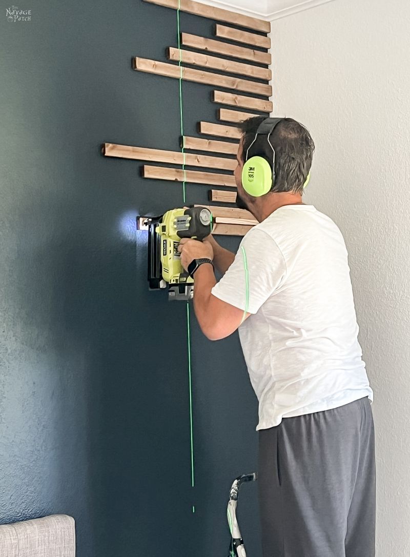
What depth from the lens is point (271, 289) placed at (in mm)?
1736

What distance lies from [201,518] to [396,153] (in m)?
1.44

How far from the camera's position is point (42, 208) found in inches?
79.4

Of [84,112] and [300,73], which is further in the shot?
[300,73]

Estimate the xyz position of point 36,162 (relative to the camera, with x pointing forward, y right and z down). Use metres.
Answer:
(2.01, -0.51, -0.35)

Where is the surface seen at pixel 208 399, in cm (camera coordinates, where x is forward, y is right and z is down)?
(241, 1, 44)

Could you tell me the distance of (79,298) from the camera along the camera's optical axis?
2080 millimetres

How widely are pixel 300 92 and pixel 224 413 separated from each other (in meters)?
1.26

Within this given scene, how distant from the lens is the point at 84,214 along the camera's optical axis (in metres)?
2.11

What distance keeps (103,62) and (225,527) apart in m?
1.68

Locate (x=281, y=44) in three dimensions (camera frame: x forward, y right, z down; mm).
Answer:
(2629, 301, -924)

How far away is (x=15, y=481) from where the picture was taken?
1929 millimetres

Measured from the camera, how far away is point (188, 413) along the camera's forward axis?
2.34m

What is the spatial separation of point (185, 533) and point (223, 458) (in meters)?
0.30

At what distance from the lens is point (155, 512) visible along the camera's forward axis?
2.22 metres

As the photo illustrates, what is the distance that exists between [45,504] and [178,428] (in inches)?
20.6

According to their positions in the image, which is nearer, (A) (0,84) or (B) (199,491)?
(A) (0,84)

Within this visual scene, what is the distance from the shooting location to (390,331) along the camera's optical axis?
227 centimetres

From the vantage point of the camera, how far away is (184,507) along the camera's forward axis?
2.30m

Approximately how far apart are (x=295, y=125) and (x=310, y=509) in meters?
1.06
